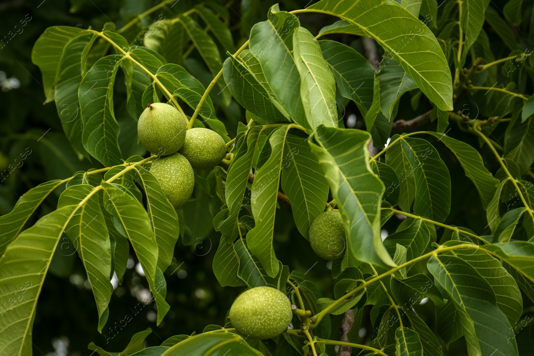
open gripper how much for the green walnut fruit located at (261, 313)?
About 3.9cm.

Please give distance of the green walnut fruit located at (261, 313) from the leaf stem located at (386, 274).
Estimated: 9.8cm.

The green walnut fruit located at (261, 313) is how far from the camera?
Close to 44.7cm.

